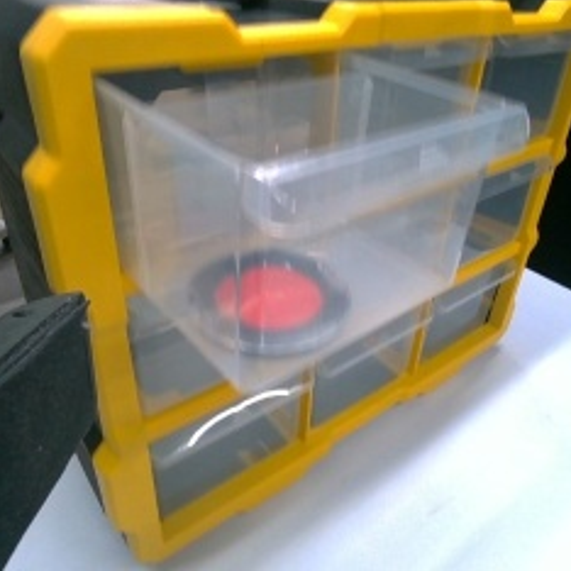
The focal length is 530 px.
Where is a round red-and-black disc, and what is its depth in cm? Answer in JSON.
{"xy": [267, 296], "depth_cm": 16.8}
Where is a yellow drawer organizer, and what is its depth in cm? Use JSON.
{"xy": [208, 442], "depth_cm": 30.4}
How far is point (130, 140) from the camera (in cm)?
17.0
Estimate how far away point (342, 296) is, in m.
0.192
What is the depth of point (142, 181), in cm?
17.4
